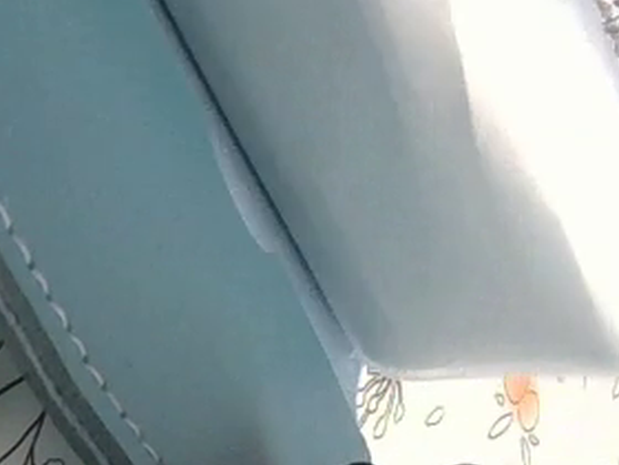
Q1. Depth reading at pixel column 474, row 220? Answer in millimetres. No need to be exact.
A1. 131 millimetres

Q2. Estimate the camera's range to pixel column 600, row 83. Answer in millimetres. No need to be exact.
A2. 126 millimetres

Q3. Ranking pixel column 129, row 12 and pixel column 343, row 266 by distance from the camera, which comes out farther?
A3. pixel column 343, row 266

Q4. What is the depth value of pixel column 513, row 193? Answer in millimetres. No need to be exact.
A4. 128 millimetres

